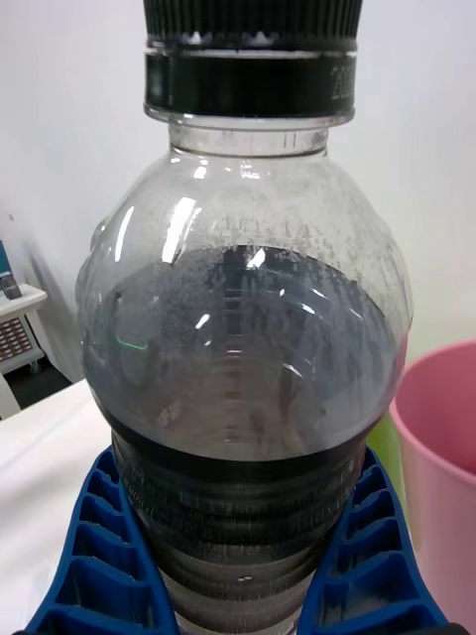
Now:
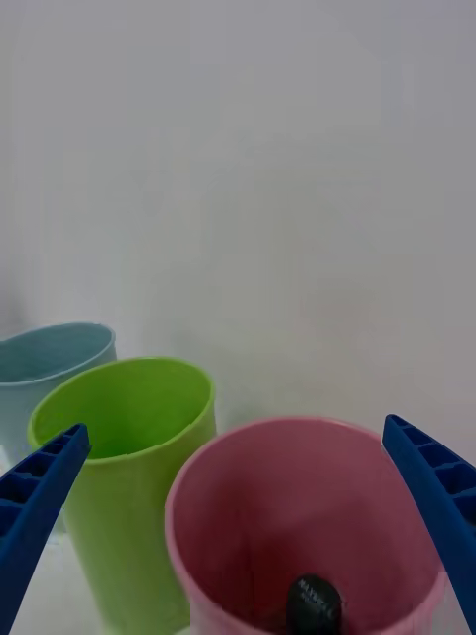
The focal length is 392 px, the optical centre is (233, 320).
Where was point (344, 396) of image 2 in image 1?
out of view
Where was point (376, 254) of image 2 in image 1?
out of view
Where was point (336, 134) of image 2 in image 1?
out of view
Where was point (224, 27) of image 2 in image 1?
out of view
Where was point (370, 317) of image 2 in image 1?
out of view
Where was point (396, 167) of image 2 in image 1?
out of view
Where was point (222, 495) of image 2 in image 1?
[423, 412]
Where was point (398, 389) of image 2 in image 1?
out of view
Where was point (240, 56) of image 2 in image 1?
out of view
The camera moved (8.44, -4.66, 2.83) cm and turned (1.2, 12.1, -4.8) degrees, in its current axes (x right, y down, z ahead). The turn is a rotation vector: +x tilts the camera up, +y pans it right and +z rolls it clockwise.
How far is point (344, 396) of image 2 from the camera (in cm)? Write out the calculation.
Same point in image 1: out of view, so can't triangulate
Estimated depth ≈ 43.1 cm
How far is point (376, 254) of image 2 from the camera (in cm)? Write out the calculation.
Same point in image 1: out of view, so can't triangulate
Estimated depth ≈ 35.5 cm
